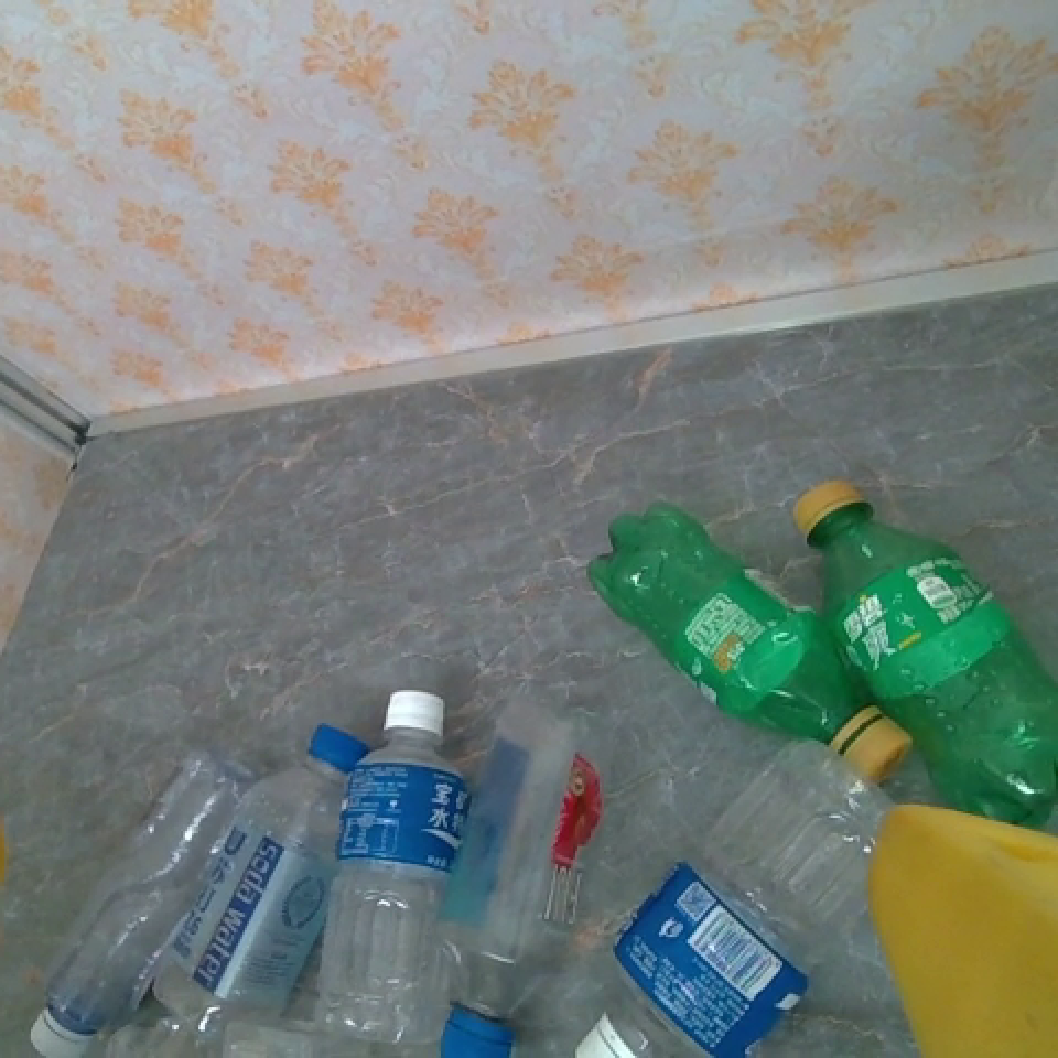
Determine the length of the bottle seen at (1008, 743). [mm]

In the real world, the longest dimension of the bottle seen at (1008, 743) is about 156 millimetres.

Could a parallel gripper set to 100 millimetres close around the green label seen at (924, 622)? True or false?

True

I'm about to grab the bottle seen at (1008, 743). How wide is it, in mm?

A grasp on the bottle seen at (1008, 743) requires a jaw opening of about 60 millimetres.

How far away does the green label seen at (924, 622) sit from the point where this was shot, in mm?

The camera's distance to the green label seen at (924, 622) comes out to 340 millimetres.

